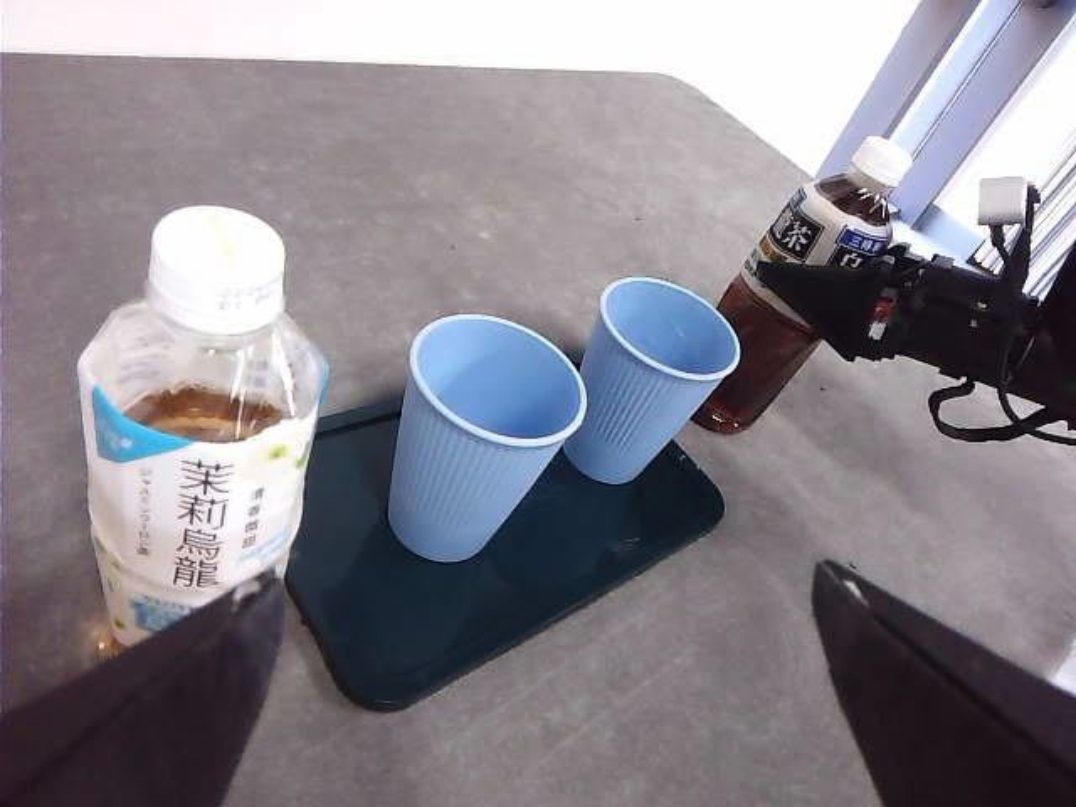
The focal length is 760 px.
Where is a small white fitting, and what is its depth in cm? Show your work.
Location: (1004, 202)
Endpoints: (1002, 177), (1002, 224)
Apparent size = 224 - 177 = 47 px
Physical size: about 2.6 cm
Depth = focal length * physical size / apparent size = 760 * 2.6 / 47 = 42.0 cm
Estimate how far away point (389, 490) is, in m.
0.42
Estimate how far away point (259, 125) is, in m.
0.64
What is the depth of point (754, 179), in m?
0.94
